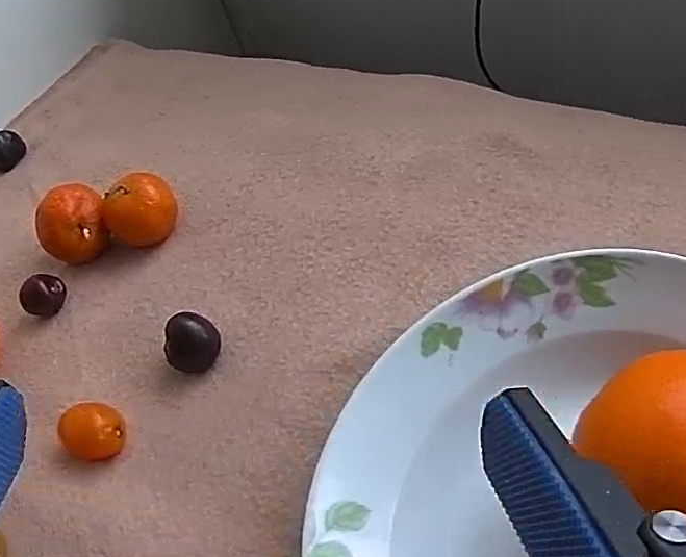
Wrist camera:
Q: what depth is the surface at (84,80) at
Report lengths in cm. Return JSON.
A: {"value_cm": 42.8}
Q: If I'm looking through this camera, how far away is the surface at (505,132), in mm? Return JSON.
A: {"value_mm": 297}
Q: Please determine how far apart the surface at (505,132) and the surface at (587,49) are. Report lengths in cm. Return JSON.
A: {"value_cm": 16.6}
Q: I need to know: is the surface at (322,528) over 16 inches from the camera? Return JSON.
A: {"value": false}
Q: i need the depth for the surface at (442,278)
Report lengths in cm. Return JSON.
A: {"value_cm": 25.9}
